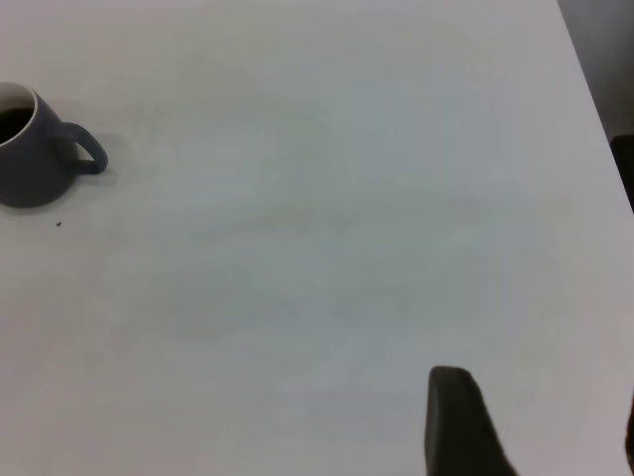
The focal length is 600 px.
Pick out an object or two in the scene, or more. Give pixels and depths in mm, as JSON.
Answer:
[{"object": "cup", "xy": [35, 159], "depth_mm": 494}]

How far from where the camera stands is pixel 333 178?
1.833 ft

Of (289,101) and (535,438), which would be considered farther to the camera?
(289,101)

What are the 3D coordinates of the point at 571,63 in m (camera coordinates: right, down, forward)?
(0.269, -0.186, 0.631)

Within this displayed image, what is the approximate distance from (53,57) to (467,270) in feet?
1.55

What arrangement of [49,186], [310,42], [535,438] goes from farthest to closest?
[310,42] > [49,186] > [535,438]

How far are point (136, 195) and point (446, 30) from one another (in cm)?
37.2

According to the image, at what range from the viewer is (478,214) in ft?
1.77

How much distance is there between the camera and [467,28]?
0.66m

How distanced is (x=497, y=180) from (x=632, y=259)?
13.0 centimetres

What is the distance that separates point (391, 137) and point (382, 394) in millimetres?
251

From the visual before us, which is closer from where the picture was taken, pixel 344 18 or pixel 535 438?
pixel 535 438

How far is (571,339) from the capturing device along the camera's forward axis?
481 millimetres

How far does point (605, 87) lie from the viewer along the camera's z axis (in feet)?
3.57

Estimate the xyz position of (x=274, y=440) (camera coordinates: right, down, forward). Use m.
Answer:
(-0.027, 0.145, 0.444)

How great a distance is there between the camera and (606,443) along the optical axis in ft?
1.45

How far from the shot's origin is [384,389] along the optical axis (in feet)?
1.52

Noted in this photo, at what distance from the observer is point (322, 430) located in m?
0.45
